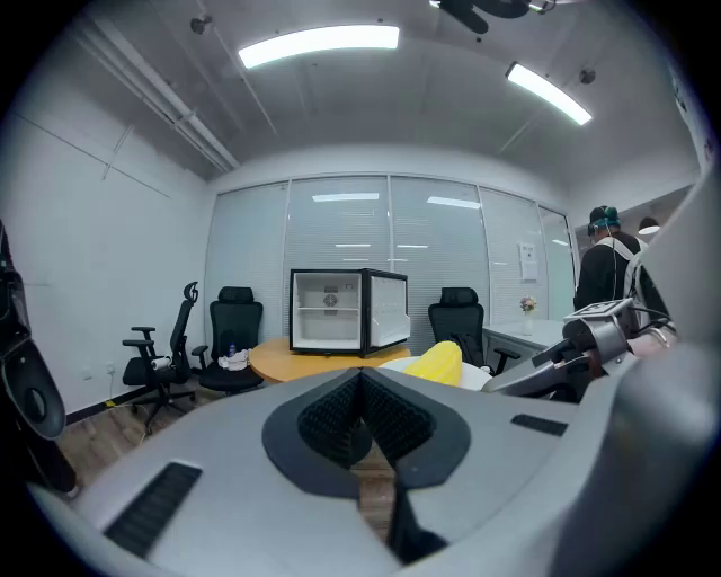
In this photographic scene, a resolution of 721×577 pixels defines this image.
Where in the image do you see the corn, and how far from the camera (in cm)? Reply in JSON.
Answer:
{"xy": [437, 362], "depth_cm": 15.6}

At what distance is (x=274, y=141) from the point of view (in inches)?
66.90

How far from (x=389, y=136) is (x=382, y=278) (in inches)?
79.60

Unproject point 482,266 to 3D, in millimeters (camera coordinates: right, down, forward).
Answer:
(1305, -208, 1557)

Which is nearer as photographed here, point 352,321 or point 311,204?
point 352,321

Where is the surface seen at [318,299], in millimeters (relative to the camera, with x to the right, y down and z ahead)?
(-257, 82, 1051)

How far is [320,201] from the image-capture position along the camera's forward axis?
63.54 inches

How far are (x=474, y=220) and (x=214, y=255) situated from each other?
291.2 cm

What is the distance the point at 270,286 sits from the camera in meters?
1.51

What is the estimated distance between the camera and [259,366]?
657mm

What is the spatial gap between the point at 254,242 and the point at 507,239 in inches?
111.30

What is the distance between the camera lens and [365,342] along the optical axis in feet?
2.71

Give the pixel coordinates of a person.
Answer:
(602, 269)

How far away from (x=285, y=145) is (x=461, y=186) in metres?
2.21

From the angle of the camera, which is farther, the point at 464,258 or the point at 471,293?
the point at 464,258

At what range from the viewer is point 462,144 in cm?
171.2

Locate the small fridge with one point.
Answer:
(346,312)

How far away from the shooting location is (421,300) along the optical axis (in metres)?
1.51

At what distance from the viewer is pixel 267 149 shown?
1683 millimetres

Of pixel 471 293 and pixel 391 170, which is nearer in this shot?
pixel 471 293

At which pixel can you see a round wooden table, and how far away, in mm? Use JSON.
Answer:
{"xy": [303, 358], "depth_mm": 794}
